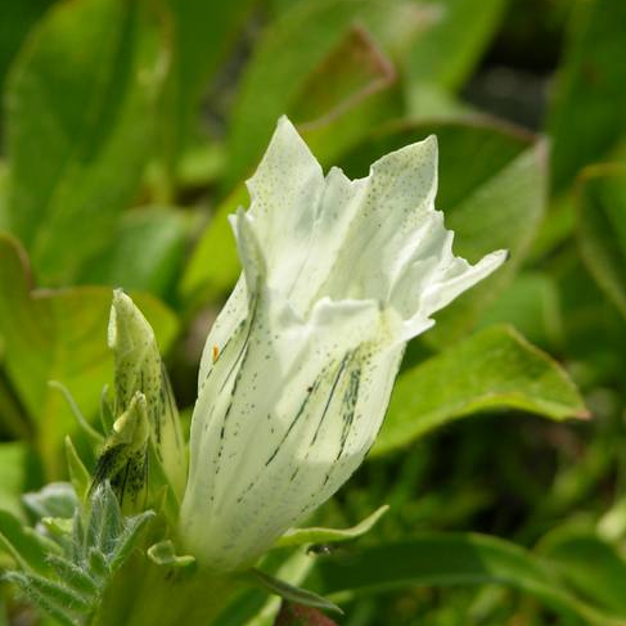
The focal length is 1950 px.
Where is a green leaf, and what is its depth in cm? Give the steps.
Pixel: (446, 570)
Endpoints: (318, 562), (618, 624)
Size in the image = √((618 - 318)² + (624 - 562)²) = 306 px
Actual size ≈ 3.4 cm
Distance from the camera = focal length · actual size / size in the image = 1950 · 3.4 / 306 = 21.7 cm
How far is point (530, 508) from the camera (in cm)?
28.4
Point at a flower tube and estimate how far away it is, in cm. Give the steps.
Pixel: (310, 338)
Endpoints: (214, 570), (399, 149)
Size in the image = √((399 - 214)² + (570 - 149)²) = 460 px
Actual size ≈ 4.0 cm
Distance from the camera = focal length · actual size / size in the image = 1950 · 4.0 / 460 = 17.0 cm
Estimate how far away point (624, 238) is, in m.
0.24
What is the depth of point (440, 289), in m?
0.17
